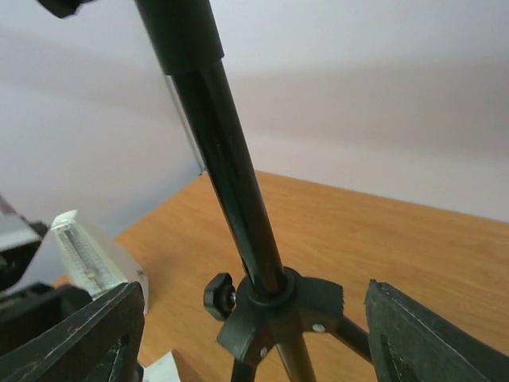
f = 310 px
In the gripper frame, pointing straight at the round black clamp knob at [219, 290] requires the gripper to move down.
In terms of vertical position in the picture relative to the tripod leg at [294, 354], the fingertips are further up.
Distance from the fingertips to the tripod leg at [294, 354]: 11.4 centimetres.
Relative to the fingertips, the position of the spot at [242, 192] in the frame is higher.
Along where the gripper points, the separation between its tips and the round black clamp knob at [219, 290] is 6.6 centimetres.
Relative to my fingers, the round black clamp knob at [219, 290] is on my left.
